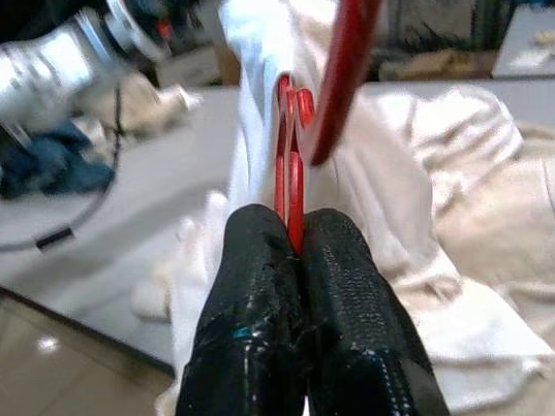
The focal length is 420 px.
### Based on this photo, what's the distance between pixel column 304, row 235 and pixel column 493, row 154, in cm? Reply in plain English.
The distance of pixel column 304, row 235 from pixel column 493, row 154 is about 32.0 centimeters.

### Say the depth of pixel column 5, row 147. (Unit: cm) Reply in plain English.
Pixel column 5, row 147 has a depth from the camera of 33.7 centimeters.

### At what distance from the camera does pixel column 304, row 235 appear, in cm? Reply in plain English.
From where the picture was taken, pixel column 304, row 235 is about 8.3 centimeters away.

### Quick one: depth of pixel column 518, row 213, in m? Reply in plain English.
Measured from the camera, pixel column 518, row 213 is 0.283 meters away.

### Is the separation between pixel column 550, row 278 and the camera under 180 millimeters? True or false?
false

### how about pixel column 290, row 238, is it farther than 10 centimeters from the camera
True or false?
false

